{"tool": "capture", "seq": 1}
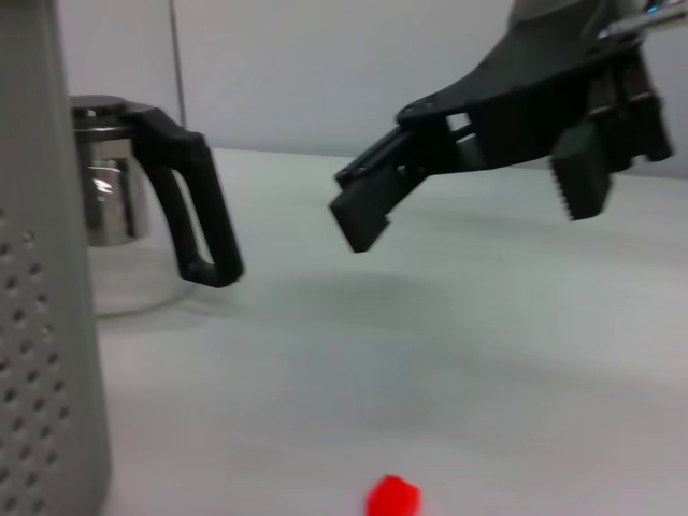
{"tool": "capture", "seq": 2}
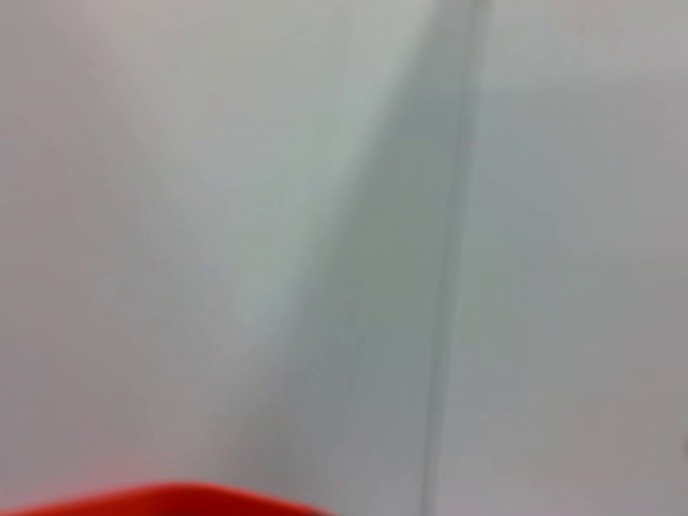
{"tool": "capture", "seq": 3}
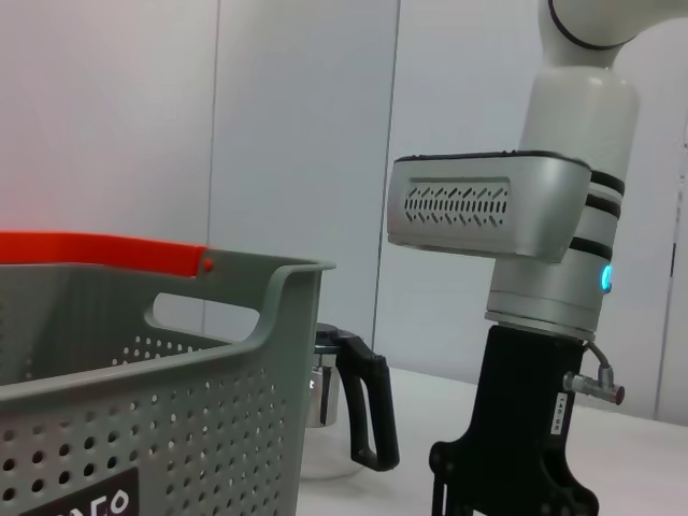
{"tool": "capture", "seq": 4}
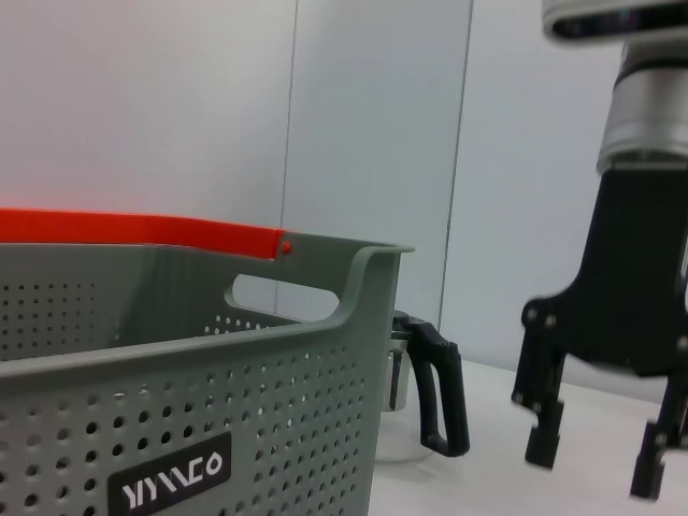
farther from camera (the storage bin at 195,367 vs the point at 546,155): the point at 546,155
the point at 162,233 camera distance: 52.6 cm
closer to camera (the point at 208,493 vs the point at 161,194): the point at 208,493
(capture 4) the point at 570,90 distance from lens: 87.4 cm
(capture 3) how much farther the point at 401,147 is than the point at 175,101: 35.6 cm
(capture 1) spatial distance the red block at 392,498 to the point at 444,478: 3.4 cm
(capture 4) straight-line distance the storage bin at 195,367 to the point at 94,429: 4.4 cm
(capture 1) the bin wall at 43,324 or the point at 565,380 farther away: the point at 565,380
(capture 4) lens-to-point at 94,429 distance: 23.1 cm
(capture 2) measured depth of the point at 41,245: 38.1 cm
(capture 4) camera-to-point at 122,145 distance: 51.7 cm
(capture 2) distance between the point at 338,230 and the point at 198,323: 19.0 cm
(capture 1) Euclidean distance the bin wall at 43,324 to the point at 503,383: 22.9 cm
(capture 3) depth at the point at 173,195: 61.4 cm
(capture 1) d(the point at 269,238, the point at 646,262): 28.7 cm
